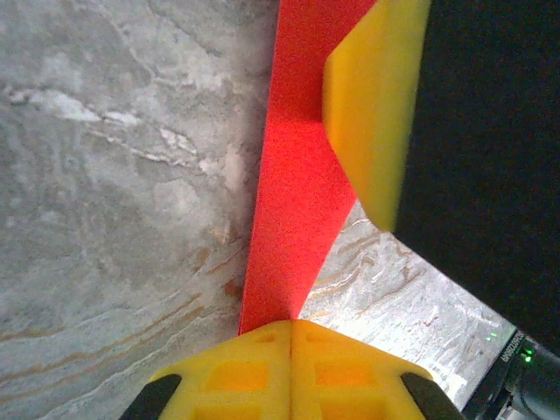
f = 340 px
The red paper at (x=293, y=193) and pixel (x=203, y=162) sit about 2.2 cm from each other.
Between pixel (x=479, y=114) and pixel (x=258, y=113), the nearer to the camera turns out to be pixel (x=479, y=114).
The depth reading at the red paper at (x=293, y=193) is 7.8 cm.
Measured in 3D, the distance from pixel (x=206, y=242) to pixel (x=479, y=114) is 5.5 cm.
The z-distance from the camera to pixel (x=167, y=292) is 7.0 cm.
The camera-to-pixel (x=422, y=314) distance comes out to 16.4 cm.
